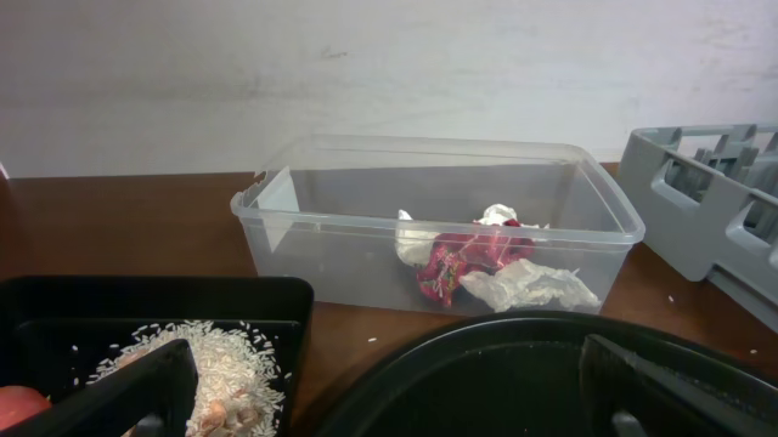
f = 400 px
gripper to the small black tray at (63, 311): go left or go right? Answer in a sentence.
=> To bring the tool in line with the small black tray at (63, 311), nudge it left.
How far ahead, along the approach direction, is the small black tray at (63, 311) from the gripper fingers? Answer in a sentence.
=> Along the tool axis, the small black tray at (63, 311) sits beyond the tool tip by 19 cm.
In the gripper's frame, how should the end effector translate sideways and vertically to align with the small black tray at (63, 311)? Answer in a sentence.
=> Aligning the claw with the small black tray at (63, 311) in the tool frame takes 28 cm to the left and 14 cm down.
